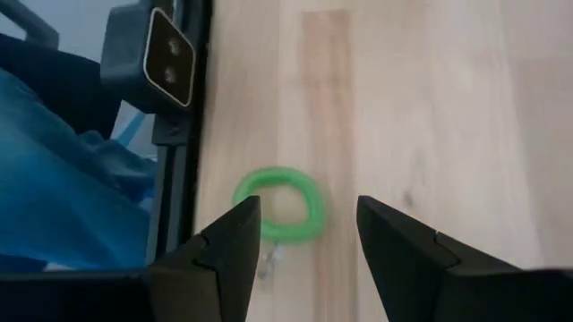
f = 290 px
the small silvery clip located at 268,259 distance (gripper tips) = 7 cm
